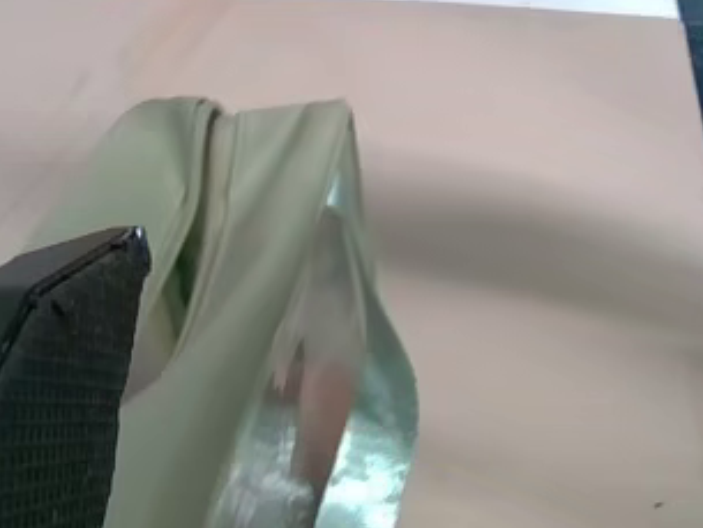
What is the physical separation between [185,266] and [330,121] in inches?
2.63

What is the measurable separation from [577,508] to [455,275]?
14.4cm

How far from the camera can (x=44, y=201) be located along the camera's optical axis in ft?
1.680

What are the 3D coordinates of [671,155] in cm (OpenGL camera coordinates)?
(19.7, 6.7, -54.7)

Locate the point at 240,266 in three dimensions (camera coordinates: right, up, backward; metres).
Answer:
(-0.030, 0.000, -0.258)

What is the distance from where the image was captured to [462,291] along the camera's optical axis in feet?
1.444

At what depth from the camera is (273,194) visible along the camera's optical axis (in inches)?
10.82

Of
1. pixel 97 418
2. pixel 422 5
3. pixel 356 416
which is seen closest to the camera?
pixel 97 418

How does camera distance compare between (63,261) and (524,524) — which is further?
(524,524)

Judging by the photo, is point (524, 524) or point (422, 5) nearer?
point (524, 524)

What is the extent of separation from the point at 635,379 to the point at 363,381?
15.8 centimetres

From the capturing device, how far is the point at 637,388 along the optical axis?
15.21 inches

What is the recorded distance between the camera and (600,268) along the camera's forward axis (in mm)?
452

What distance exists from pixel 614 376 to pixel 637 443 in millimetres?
38

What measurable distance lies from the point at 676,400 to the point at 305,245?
0.655 feet

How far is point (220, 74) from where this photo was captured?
0.641m

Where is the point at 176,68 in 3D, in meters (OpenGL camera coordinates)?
(-0.123, 0.141, -0.649)

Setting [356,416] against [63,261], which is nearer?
[63,261]

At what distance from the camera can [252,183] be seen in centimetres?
27.8

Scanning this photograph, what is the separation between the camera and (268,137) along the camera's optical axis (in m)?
0.289

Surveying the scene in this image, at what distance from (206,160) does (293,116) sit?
3.3 cm

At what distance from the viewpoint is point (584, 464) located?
355 millimetres

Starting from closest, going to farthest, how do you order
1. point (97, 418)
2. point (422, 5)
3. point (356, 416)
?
point (97, 418) < point (356, 416) < point (422, 5)
